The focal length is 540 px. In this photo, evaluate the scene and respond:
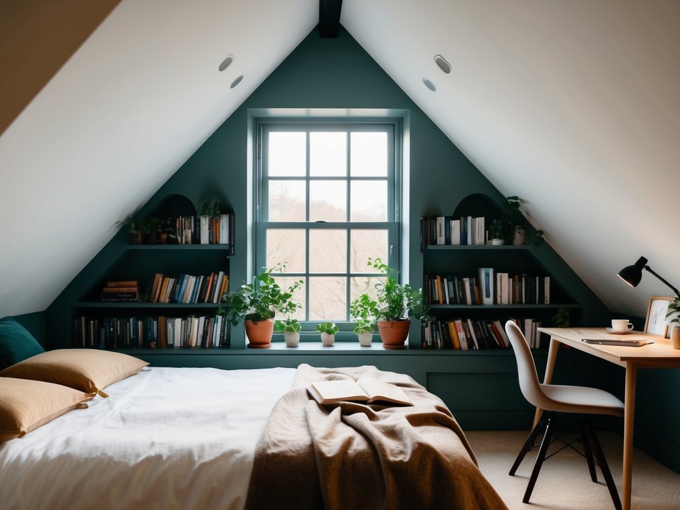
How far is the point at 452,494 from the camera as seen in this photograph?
1766 mm

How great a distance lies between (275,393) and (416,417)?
857mm

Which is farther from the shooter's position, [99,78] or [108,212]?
[108,212]

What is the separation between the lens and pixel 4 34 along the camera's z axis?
1955mm

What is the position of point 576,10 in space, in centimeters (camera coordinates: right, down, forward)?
(91, -94, 209)

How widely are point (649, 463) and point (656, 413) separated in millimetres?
325

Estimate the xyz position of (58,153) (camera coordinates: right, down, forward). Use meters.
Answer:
(-1.32, -0.48, 2.53)

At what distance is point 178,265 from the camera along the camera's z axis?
4338 mm

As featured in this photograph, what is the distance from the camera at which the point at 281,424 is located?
2175mm

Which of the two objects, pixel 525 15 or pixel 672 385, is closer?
pixel 525 15

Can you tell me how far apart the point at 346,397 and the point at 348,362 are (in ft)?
4.80

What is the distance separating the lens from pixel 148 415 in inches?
94.3

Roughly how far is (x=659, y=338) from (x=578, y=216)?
85 cm

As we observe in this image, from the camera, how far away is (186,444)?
1984 millimetres

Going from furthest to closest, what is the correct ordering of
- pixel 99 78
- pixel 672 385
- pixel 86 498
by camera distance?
pixel 672 385, pixel 99 78, pixel 86 498

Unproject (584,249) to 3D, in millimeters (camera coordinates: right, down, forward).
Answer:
(1653, -34, 3671)

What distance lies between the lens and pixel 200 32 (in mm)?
2785

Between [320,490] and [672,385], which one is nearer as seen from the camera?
[320,490]

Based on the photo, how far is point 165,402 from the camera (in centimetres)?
264

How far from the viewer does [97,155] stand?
9.44 feet

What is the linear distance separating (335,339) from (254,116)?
193 centimetres

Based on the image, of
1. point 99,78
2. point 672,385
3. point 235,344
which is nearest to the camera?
point 99,78

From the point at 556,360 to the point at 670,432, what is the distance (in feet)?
2.89
